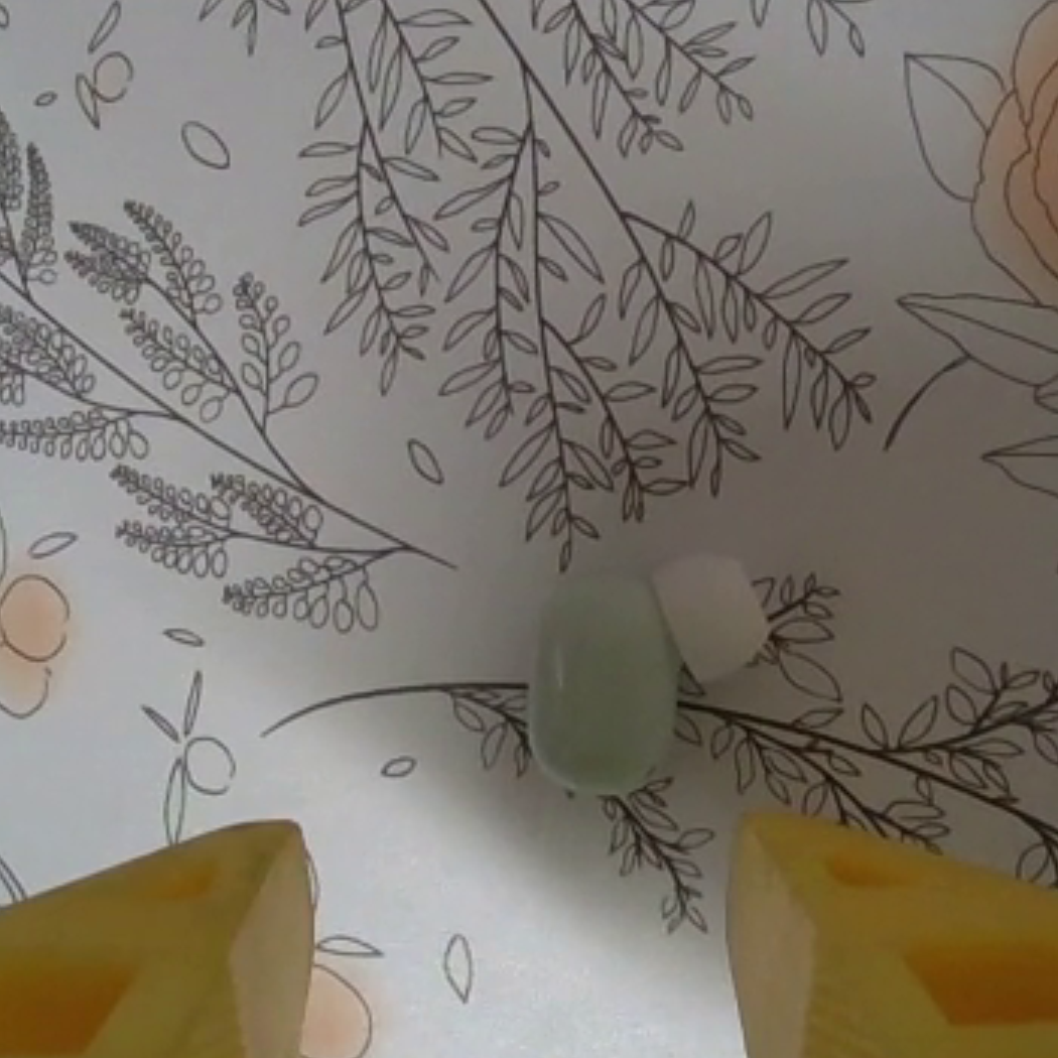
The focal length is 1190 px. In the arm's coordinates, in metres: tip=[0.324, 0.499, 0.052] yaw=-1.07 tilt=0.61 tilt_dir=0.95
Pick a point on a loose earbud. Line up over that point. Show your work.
Loose earbud: at (603, 687)
Going straight down, the gripper lands at: (603, 790)
Error right in the image ~ 0.001 m
Error up in the image ~ 0.010 m
Image right, in the arm's axes = (cos(yaw), sin(yaw)) = (cos(-1.07), sin(-1.07)) = (0.480, -0.877)
Image up, in the arm's axes = (-sin(yaw), cos(yaw)) = (0.877, 0.480)
Move = error right * image right + error up * image up = 0.001 * (0.480, -0.877) + 0.010 * (0.877, 0.480) = (0.009, 0.004) m
Target = tip + move = (0.324, 0.499) + (0.009, 0.004) = (0.333, 0.503) m
Length of the move = sqrt(0.009**2 + 0.004**2) = 0.010 m
Already lined up (within 0.02 m)? 0.010 < 0.02, so yes
